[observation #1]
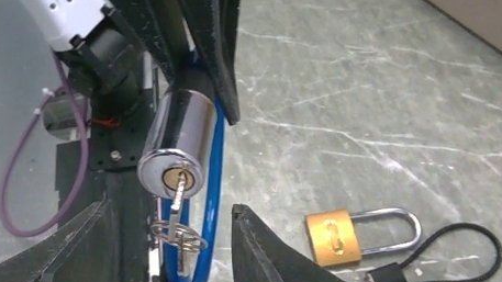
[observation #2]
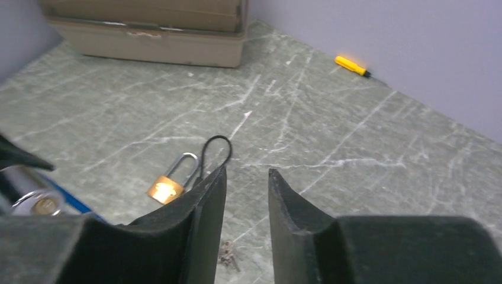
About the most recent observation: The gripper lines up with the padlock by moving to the left.
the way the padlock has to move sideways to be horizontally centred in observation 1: left.
